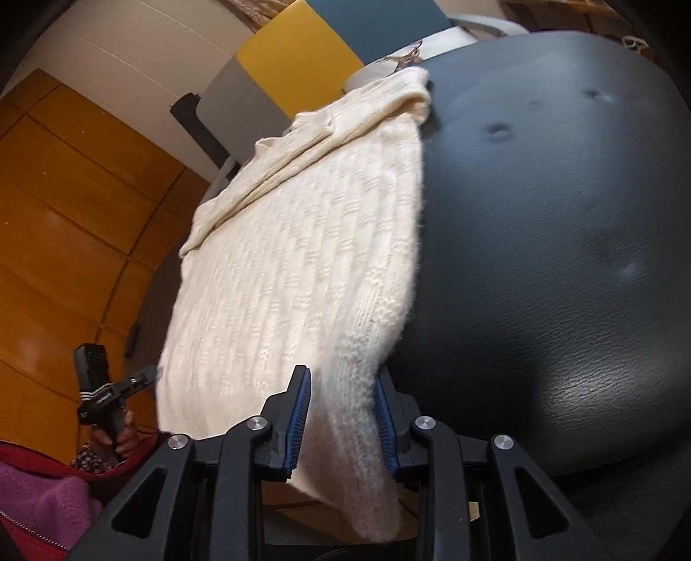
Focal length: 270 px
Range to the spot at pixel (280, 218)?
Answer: Around 25.1cm
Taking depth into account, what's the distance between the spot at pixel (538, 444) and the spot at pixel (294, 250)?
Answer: Around 19.7cm
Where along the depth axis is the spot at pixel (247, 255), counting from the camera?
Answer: Around 25.9cm
